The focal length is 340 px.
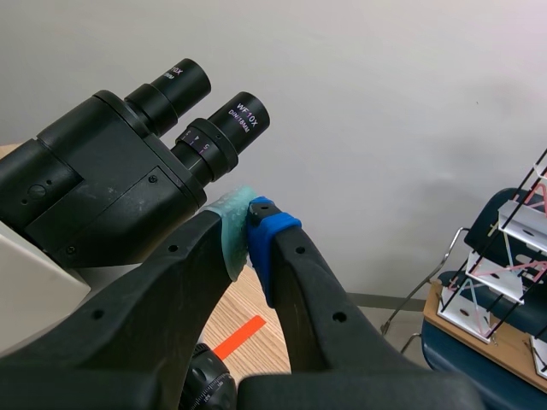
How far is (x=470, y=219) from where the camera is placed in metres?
1.280

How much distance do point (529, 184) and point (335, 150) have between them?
0.553 metres

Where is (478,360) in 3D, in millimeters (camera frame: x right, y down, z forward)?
(560, 442, 928)

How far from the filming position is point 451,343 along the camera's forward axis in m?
0.952

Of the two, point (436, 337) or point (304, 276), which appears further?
point (436, 337)

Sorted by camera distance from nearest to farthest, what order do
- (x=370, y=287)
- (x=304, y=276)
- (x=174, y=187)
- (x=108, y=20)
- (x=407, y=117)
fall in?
1. (x=304, y=276)
2. (x=174, y=187)
3. (x=108, y=20)
4. (x=407, y=117)
5. (x=370, y=287)

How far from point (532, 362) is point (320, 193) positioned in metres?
0.789

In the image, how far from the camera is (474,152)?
43.94 inches

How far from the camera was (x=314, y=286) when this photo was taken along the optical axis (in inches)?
2.89

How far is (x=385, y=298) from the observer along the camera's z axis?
5.020 feet

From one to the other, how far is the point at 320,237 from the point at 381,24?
755 mm

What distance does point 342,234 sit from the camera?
4.270 feet

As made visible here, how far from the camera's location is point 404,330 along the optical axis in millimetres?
1498

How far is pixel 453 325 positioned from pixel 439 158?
53.4 centimetres

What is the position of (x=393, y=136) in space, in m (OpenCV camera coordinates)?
(0.369, -0.216, 1.074)

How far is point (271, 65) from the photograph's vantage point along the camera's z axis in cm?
93.8

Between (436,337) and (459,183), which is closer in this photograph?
(436,337)

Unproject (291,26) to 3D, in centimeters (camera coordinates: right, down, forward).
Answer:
(3.4, -47.0, 88.4)

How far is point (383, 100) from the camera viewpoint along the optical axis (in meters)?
1.006

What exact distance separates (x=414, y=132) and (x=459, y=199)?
35.1 centimetres

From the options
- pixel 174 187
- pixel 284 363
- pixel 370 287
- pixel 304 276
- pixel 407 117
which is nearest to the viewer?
pixel 304 276

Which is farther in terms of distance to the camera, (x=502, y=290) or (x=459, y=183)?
(x=459, y=183)

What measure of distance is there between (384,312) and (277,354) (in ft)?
4.076
